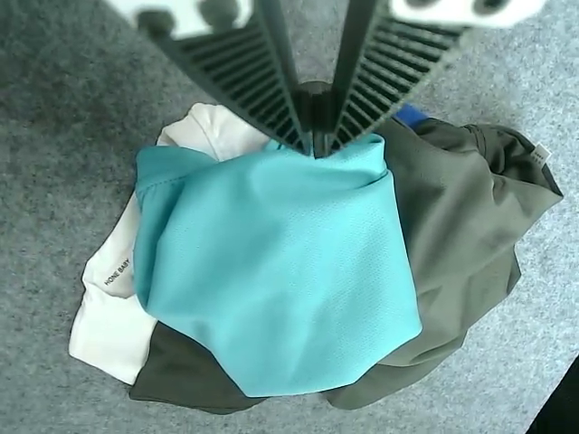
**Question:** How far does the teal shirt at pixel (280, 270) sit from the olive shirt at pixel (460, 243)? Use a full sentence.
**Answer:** The distance of the olive shirt at pixel (460, 243) from the teal shirt at pixel (280, 270) is about 11.1 cm.

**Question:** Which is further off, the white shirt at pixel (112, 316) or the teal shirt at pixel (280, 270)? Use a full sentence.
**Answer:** Of the white shirt at pixel (112, 316) and the teal shirt at pixel (280, 270), the one farther from the camera is the white shirt.

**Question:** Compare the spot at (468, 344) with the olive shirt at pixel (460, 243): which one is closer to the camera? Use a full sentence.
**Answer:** Of the spot at (468, 344) and the olive shirt at pixel (460, 243), nearest the camera position is the olive shirt at pixel (460, 243).

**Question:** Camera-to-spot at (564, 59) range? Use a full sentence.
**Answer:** Along the camera's viewing axis, the spot at (564, 59) is 30.2 cm out.

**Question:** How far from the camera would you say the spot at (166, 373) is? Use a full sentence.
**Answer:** Measured from the camera, the spot at (166, 373) is 30.8 cm away.

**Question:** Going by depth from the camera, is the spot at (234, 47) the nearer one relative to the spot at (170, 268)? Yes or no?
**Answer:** yes

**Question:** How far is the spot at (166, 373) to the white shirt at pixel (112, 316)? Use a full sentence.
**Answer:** Measured point to point, the spot at (166, 373) and the white shirt at pixel (112, 316) are 5.9 cm apart.

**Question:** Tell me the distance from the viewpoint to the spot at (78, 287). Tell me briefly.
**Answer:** The scene depth at the spot at (78, 287) is 30.1 cm.

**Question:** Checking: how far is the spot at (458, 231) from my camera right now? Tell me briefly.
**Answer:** The spot at (458, 231) sits 23.9 cm from the camera.

